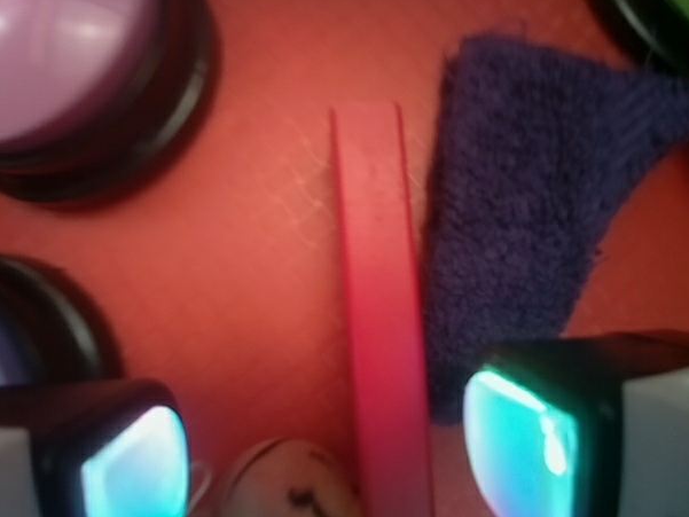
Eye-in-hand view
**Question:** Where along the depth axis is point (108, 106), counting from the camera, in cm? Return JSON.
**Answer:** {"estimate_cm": 8.2}

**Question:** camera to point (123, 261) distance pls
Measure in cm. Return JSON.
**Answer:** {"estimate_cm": 10.4}

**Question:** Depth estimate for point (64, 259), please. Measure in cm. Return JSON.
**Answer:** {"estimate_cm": 10.3}

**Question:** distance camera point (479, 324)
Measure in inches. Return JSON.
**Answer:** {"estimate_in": 3.5}

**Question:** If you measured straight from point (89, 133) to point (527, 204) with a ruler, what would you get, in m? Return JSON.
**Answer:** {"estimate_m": 0.104}

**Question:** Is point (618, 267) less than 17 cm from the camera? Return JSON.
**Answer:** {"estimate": true}

